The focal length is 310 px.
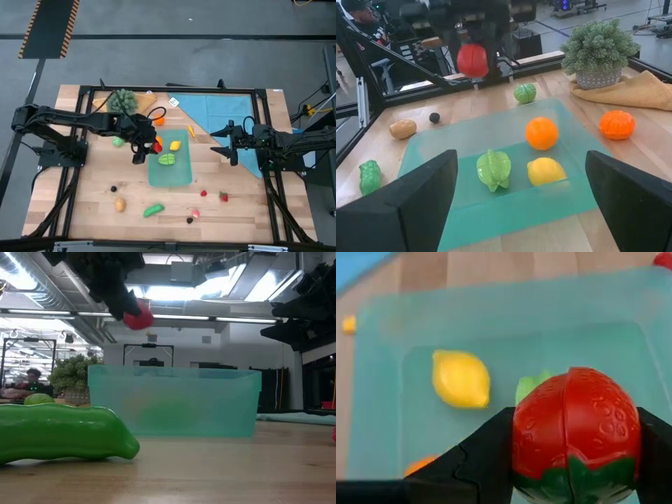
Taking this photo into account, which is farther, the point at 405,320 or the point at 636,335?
the point at 636,335

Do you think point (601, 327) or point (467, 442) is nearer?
point (467, 442)

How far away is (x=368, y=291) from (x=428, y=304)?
0.109 metres

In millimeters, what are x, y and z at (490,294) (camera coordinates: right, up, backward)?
(-10, 67, -251)

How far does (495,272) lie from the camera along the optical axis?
1.092 ft

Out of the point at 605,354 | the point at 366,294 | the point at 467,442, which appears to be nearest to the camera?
the point at 467,442

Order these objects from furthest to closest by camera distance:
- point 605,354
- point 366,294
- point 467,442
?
point 366,294 > point 605,354 > point 467,442

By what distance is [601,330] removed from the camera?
0.298 metres

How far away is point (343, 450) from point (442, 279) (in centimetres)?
18.5

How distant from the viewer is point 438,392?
251 millimetres

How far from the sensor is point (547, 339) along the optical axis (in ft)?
0.975

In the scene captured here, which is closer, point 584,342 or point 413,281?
point 584,342

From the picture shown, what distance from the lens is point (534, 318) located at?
0.285 metres

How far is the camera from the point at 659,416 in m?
0.261

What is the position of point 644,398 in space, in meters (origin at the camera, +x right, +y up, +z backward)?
(0.127, -0.019, -0.268)

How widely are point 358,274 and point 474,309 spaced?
0.149 metres

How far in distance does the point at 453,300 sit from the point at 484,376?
0.065 metres

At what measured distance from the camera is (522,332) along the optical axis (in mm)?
300

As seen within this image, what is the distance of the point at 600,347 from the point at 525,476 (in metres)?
0.229

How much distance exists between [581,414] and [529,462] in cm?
1.9

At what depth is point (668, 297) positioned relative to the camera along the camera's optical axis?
24.9cm

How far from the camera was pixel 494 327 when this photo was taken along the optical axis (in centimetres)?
29.0

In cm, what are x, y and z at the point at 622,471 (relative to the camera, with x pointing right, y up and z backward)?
(3.2, -2.5, -8.2)
